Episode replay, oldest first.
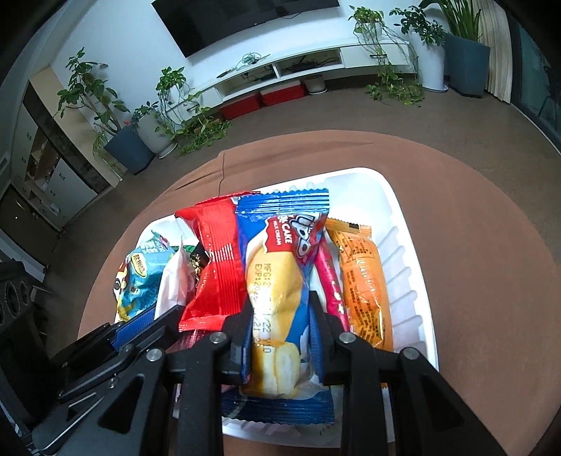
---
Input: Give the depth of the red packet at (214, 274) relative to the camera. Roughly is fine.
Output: Estimated at 12 cm.
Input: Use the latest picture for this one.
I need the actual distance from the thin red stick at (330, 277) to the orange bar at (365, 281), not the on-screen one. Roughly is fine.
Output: They're about 2 cm apart.
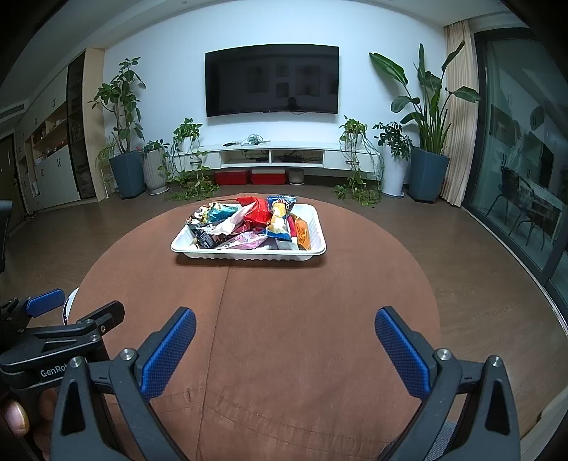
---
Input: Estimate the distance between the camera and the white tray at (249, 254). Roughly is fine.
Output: 36 cm or so.
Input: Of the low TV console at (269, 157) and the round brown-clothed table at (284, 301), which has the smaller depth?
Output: The round brown-clothed table is closer.
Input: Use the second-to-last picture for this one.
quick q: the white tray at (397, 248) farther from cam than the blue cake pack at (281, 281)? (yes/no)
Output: Yes.
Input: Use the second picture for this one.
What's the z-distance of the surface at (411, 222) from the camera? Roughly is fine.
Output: About 151 cm.
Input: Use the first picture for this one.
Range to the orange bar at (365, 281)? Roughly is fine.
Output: 12 cm or so.
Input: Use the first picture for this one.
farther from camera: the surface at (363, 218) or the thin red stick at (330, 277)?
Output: Probably the surface at (363, 218).
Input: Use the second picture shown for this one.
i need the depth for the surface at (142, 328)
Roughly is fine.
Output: Around 25 cm.
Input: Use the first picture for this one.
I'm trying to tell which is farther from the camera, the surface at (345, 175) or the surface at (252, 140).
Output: The surface at (252, 140) is the more distant one.
